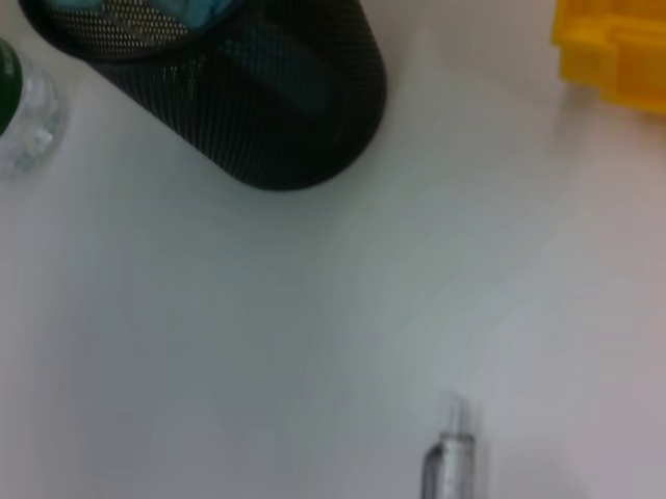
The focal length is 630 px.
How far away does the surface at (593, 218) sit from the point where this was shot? Close to 204 mm.
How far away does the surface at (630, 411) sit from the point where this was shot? Close to 189 mm.
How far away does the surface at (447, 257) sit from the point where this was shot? Close to 215 mm.
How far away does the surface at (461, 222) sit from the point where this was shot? Close to 216 mm.
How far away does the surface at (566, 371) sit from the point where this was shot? Close to 196 mm.
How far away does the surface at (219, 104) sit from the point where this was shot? Close to 173 mm.
